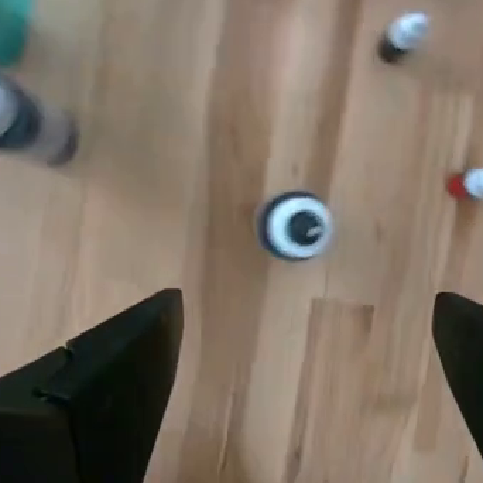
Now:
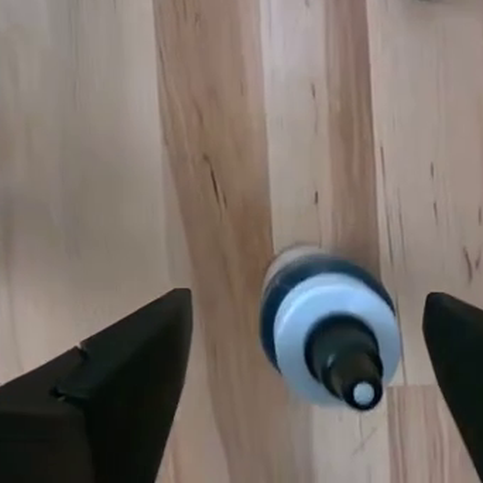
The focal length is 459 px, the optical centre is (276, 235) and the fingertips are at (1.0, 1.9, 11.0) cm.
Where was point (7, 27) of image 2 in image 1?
[122, 13]
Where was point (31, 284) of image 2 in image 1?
[99, 184]
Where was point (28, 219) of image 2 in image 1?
[107, 138]
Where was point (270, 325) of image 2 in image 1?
[259, 229]
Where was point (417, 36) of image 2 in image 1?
[378, 86]
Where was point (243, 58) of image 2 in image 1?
[269, 77]
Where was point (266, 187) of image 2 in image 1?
[266, 159]
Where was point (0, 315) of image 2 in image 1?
[74, 202]
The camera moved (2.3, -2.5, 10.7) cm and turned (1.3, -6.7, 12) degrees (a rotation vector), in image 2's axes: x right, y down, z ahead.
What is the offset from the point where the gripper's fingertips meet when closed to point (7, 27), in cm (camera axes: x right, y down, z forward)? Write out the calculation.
Match in image 1: (122, 13)
Lens distortion: small
Corrected for the turn = (122, 13) rotated by (-1.3, 6.7, -12) degrees = (141, 63)
Disparity in x = 141 - 7 = 134 px
Pixels from centre = 141 - 276 = -135 px
Depth = (focal length · move right - pixels from centre · move ahead) / disparity = (459 · 2.3 - (-135) · 10.7) / 134 = (1055.7 - (-1444.5)) / 134 = 2500.2 / 134 = 18.7 cm
Right of the camera ≈ -11.1 cm
Down from the camera ≈ -8.6 cm
From the fingertips = (right, down, depth) - fingertips = (-11.1, -8.6, 18.7) - (1.0, 1.9, 11.0) = (-12.1, -10.5, 7.7) cm
Would closing now pinch that exact spot? no
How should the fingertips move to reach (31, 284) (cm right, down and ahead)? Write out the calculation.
Match in image 1: (99, 184)
Lens distortion: small
Corrected for the turn = (99, 184) rotated by (-1.3, 6.7, -12) degrees = (153, 227)
Disparity in x = 153 - 31 = 122 px
Pixels from centre = 153 - 276 = -123 px
Depth = (focal length · move right - pixels from centre · move ahead) / disparity = (459 · 2.3 - (-123) · 10.7) / 122 = (1055.7 - (-1316.1)) / 122 = 2371.8 / 122 = 19.4 cm
Right of the camera = (x - centre x) · depth / focal length = (31 - 276) · 19.4 / 459 = -10.4 cm
Down from the camera = (y - centre y) · depth / focal length = (284 - 235) · 19.4 / 459 = 2.1 cm
From the fingertips = (right, down, depth) - fingertips = (-10.4, 2.1, 19.4) - (1.0, 1.9, 11.0) = (-11.4, 0.2, 8.4) cm
Would closing now pinch that exact spot? no
